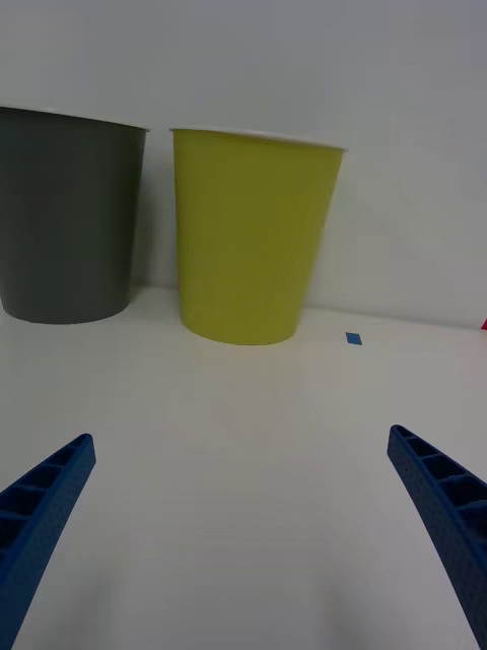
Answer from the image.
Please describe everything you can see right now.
Two tapered bins, one dark gray and one yellow-green, stand side by side on a white surface against a pale wall. A small flat blue piece lies to the right of the yellow-green bin, and a bit of something red shows at the right edge. Your two dark blue gripper fingers reach in from the lower left and lower right.
Give your best guess for how wide the light green bin @ (253, 239) is. Answer in millimetres. Digits only.
170
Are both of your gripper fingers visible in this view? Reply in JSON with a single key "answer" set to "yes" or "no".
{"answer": "yes"}
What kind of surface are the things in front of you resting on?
A plain white, smooth surface
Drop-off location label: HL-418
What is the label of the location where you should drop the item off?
The drop-off location label is HL-418.
